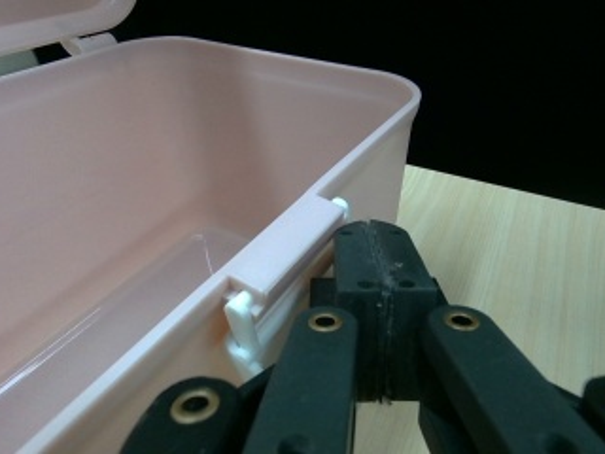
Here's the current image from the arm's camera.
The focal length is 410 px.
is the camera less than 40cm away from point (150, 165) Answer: yes
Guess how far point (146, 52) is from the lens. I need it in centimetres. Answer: about 22.9cm
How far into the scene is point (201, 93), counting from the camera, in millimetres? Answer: about 236mm
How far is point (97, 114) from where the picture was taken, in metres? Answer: about 0.219m
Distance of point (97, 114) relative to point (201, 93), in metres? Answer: about 0.054m
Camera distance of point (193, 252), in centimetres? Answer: about 27.9cm
